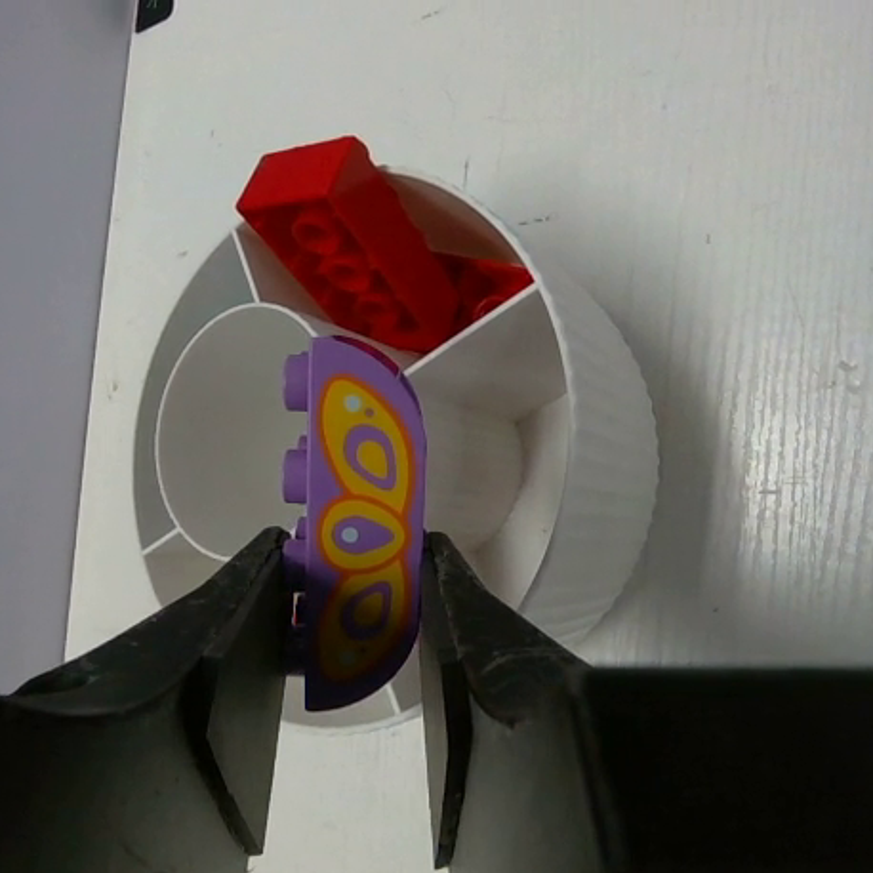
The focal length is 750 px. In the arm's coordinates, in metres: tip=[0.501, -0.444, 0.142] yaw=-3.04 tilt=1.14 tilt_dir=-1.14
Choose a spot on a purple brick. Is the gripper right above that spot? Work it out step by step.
Purple brick: at (361, 487)
Where the gripper would land: (584, 560)
Offset right in the image ≈ 0.020 m (measured in the arm's xy plane; from this camera angle, the point appears left of the landing spot)
Offset up in the image ≈ 0.009 m
Image right, in the arm's axes = (cos(yaw), sin(yaw)) = (cos(-3.04), sin(-3.04)) = (-0.995, -0.101)
Image up, in the arm's axes = (-sin(yaw), cos(yaw)) = (0.101, -0.995)
Move = offset right × image right + offset up × image up = 0.020 × (-0.995, -0.101) + 0.009 × (0.101, -0.995) = (-0.019, -0.011) m
Goal = tip + move = (0.501, -0.444) + (-0.019, -0.011) = (0.482, -0.455) m
Distance to move = √((-0.019)² + (-0.011)²) = 0.022 m
Lined up (within 0.02 m)? 0.022 ≥ 0.02, so no
